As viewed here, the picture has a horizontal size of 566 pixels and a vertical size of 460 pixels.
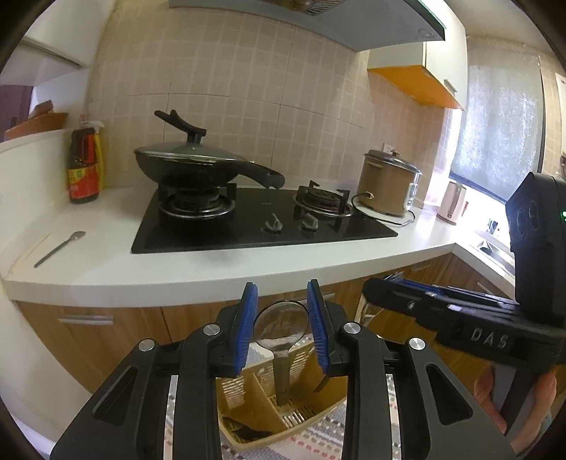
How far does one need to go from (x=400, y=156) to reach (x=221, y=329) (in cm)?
142.9

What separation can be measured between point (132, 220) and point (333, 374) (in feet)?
1.795

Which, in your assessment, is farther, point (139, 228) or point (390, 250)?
point (390, 250)

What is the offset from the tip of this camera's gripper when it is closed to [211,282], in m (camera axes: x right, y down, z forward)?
(-0.113, 0.042, 0.194)

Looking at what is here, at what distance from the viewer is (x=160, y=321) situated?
1.116 ft

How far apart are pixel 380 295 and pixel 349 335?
0.069 meters

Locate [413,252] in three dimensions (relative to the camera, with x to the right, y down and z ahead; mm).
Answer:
(378, 52, 552)

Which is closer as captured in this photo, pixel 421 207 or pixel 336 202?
pixel 336 202

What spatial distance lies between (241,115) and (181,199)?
0.442 m

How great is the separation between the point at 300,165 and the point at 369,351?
0.951m

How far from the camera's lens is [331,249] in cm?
47.6

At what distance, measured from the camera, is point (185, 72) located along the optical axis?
0.573 metres

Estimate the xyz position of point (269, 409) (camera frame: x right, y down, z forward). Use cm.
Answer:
(-1.3, 16.9, 16.0)

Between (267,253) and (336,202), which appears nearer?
(267,253)

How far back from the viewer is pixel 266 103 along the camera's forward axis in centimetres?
75.5

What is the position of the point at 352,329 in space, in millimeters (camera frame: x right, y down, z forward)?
(27, 37, 76)

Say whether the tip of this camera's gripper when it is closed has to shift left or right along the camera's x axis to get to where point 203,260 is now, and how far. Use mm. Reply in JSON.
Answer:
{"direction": "left", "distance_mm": 139}

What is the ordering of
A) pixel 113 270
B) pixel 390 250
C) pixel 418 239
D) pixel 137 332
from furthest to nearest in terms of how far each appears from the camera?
pixel 418 239, pixel 390 250, pixel 137 332, pixel 113 270

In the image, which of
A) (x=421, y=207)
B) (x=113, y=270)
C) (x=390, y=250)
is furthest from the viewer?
(x=421, y=207)

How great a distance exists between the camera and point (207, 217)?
51.0 centimetres

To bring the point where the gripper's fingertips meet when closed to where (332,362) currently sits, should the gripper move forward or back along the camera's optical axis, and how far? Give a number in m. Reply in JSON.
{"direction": "back", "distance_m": 0.065}

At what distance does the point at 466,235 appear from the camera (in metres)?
0.867

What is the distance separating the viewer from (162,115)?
1.202ft

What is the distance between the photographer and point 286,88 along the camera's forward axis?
75.0 cm

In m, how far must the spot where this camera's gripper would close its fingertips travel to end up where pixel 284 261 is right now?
0.278

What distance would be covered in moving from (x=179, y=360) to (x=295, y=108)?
0.948m

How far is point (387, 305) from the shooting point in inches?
4.88
